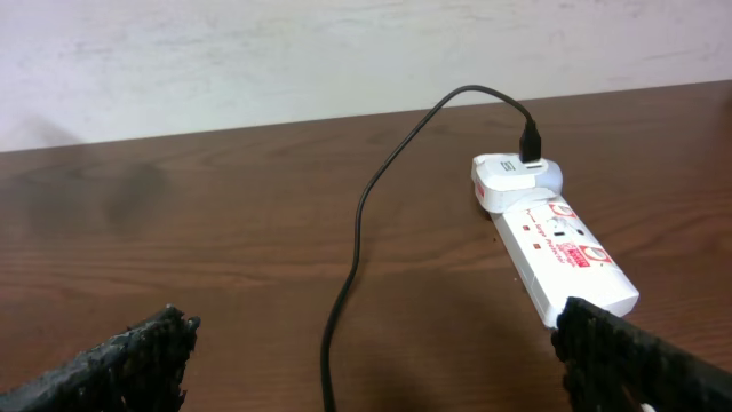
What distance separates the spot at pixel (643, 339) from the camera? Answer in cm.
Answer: 6.9 centimetres
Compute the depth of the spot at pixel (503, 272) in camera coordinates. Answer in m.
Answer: 0.303 metres
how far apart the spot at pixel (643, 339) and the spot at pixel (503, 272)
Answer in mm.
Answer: 244 millimetres
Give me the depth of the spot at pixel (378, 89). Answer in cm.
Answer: 57.6 centimetres
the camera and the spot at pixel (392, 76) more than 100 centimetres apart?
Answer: No
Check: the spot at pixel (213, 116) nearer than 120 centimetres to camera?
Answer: Yes
